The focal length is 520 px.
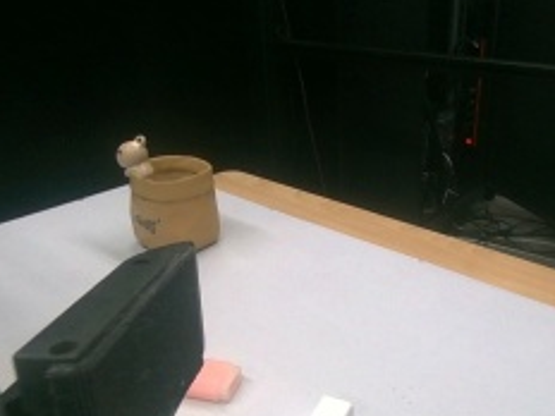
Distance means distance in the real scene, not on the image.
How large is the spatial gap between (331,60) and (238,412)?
4.279 ft

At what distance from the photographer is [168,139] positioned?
4.584 ft

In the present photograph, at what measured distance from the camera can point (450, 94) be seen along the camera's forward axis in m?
2.039

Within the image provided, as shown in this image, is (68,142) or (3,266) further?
(68,142)

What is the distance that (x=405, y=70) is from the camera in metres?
1.529

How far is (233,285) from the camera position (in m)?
0.454

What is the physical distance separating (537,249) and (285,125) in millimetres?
1012

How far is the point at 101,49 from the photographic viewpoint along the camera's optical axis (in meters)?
1.209

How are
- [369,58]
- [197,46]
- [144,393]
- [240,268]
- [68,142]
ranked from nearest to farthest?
[144,393] → [240,268] → [68,142] → [369,58] → [197,46]

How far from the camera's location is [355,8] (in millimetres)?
1420

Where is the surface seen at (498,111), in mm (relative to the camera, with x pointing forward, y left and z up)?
(1937, -859, 379)

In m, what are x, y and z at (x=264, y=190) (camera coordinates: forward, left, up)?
(0.716, 0.015, 0.024)

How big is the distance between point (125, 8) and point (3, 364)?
40.58 inches

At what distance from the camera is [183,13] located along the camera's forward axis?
1.364m

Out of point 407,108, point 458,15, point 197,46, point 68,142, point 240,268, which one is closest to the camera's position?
point 240,268

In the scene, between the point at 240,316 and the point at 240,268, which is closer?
the point at 240,316

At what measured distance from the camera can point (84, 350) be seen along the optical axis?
0.218 ft

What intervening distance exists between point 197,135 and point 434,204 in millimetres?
968

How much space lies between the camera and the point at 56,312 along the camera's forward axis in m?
0.430

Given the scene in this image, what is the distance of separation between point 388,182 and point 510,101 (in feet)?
2.096

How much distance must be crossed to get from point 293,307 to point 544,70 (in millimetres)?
833

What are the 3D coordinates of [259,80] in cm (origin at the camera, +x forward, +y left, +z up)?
(154.9, 4.5, 36.9)

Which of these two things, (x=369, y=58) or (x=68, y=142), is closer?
(x=68, y=142)
